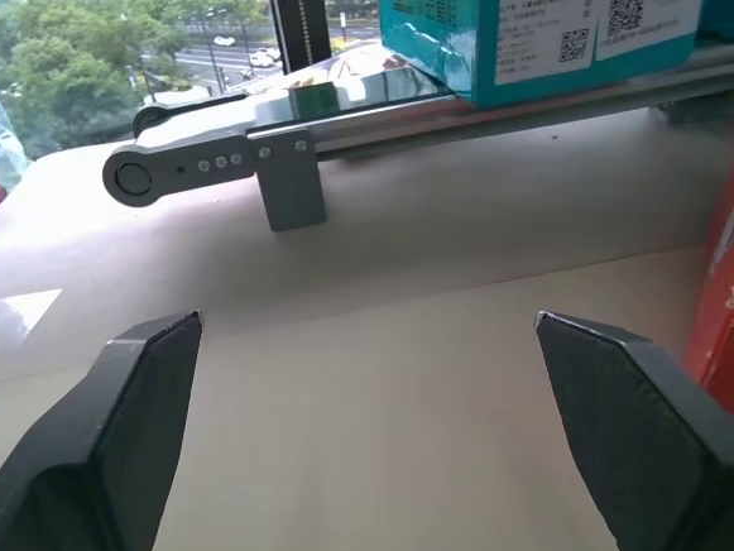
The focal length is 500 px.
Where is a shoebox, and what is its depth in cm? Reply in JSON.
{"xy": [499, 51], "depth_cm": 25.4}
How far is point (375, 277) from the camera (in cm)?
27.8
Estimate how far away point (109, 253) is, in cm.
35.5
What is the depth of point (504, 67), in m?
0.259
